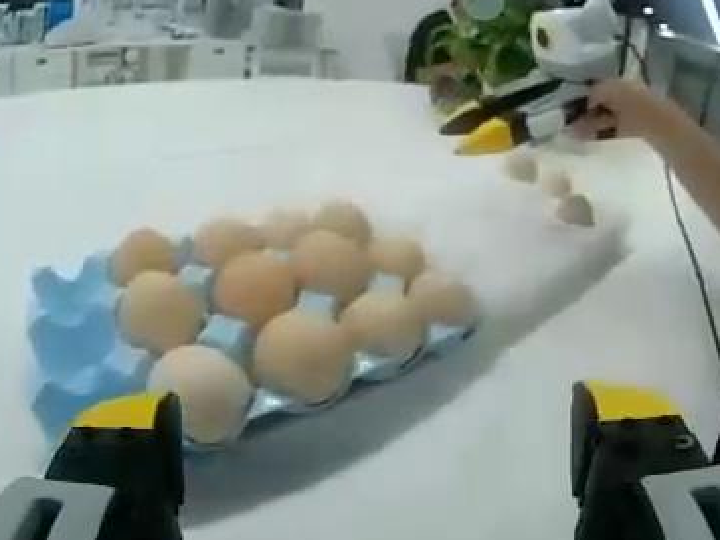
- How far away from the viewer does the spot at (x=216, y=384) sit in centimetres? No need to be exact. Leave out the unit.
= 14
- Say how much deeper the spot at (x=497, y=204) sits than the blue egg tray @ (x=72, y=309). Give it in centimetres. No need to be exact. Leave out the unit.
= 21
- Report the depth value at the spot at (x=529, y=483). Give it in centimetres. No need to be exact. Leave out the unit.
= 17
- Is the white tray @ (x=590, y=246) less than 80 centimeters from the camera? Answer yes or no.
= Yes
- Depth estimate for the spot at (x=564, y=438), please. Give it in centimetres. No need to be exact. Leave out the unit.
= 19
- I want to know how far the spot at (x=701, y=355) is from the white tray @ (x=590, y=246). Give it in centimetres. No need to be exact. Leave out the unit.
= 16
